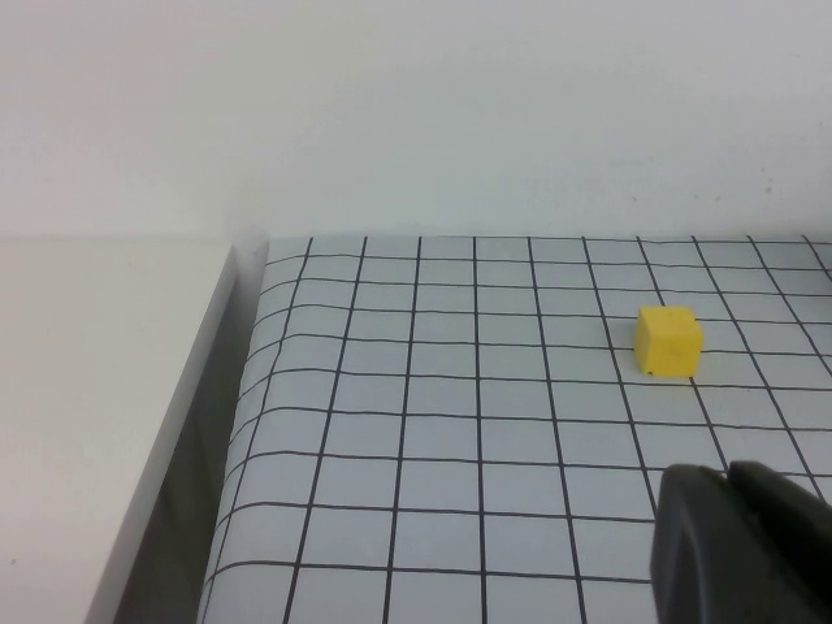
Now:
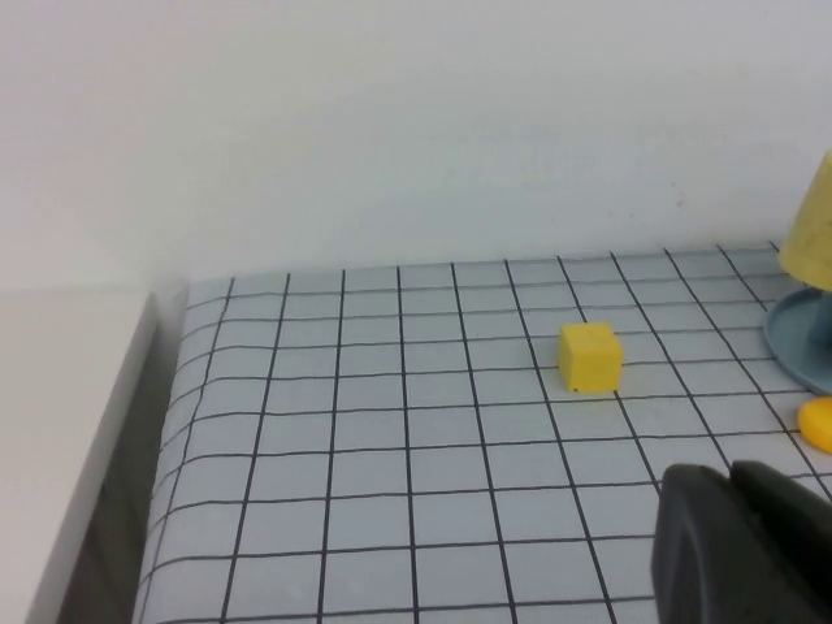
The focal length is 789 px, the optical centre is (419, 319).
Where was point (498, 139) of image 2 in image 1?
[588, 114]
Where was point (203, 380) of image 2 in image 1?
[281, 334]
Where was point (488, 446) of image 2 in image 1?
[559, 422]
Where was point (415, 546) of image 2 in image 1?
[484, 512]
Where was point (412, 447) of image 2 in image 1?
[483, 417]
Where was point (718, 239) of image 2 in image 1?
[804, 230]
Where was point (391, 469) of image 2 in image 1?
[462, 437]
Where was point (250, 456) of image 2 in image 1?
[325, 412]
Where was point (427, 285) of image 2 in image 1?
[502, 257]
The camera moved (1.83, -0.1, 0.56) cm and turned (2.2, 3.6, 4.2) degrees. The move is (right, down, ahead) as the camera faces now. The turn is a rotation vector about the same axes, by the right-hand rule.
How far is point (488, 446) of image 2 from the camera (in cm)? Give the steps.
Match in image 1: (559, 422)
Lens distortion: small
Corrected for the turn = (559, 422) rotated by (-2.2, -3.6, -4.2) degrees = (517, 443)
Disparity in x = 517 - 488 = 29 px
Pixels from centre = 517 - 419 = 98 px
Depth = (focal length × move right - pixels from centre × move ahead) / disparity = (789 × 1.83 - 98 × 0.56) / 29 = (1443.87 - 54.88) / 29 = 1388.99 / 29 = 47.9 cm
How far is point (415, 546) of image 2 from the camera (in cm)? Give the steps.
Match in image 1: (484, 512)
Lens distortion: small
Corrected for the turn = (484, 512) rotated by (-2.2, -3.6, -4.2) degrees = (450, 540)
Disparity in x = 450 - 415 = 35 px
Pixels from centre = 450 - 419 = 31 px
Depth = (focal length × move right - pixels from centre × move ahead) / disparity = (789 × 1.83 - 31 × 0.56) / 35 = (1443.87 - 17.36) / 35 = 1426.51 / 35 = 40.8 cm
